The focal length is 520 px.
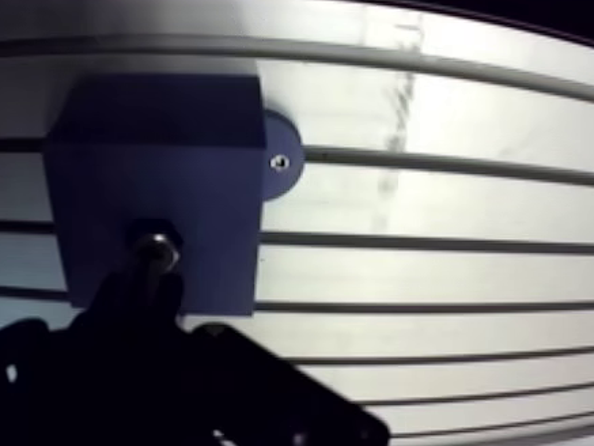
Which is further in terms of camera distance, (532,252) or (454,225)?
(532,252)

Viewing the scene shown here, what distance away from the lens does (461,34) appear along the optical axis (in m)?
0.214

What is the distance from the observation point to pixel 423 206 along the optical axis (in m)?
0.267

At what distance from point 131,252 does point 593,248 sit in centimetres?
28.4

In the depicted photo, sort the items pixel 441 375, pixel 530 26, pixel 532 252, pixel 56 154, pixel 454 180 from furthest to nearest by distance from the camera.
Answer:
pixel 441 375, pixel 532 252, pixel 454 180, pixel 530 26, pixel 56 154

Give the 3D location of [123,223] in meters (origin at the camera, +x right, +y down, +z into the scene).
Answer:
(-0.060, 0.000, 0.174)

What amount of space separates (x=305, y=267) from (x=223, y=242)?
0.108 m

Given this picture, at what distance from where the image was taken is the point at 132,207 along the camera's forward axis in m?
0.171

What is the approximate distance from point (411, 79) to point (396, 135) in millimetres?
28

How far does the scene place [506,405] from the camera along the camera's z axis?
0.395 meters

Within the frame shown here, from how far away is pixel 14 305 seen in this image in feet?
0.926

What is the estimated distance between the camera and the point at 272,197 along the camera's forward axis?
24.2 cm

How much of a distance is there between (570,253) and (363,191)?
0.152m

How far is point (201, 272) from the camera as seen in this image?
18.8 cm

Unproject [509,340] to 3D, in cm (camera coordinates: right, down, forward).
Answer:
(15.2, 8.2, 34.2)

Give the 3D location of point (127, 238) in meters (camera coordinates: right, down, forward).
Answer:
(-0.059, 0.005, 0.174)

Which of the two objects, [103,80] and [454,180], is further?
[454,180]

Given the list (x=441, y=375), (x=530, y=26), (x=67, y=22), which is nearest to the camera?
(x=67, y=22)

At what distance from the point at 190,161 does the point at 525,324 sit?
0.273 m

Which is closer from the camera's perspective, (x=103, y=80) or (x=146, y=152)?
(x=146, y=152)

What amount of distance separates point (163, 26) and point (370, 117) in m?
0.100

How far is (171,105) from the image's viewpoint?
0.187 metres

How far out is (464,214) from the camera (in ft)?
0.894
